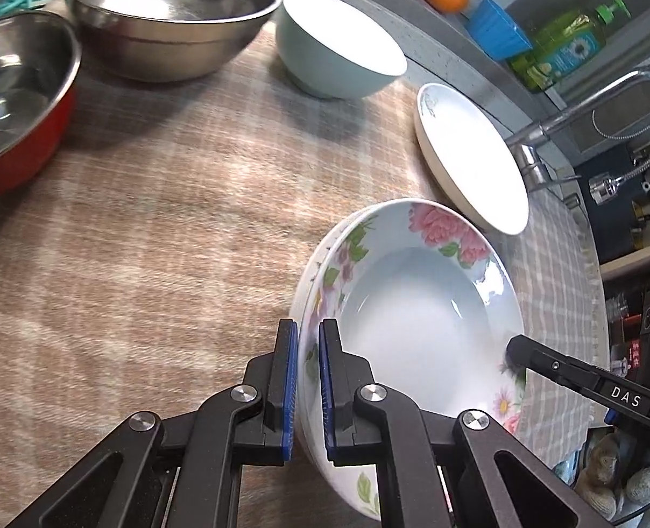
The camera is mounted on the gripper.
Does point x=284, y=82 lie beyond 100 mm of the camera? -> Yes
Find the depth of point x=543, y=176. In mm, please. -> 355 mm
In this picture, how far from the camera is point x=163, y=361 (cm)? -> 13.6 cm
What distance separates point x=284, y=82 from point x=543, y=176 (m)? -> 0.343 m
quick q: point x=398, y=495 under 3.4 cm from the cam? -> No
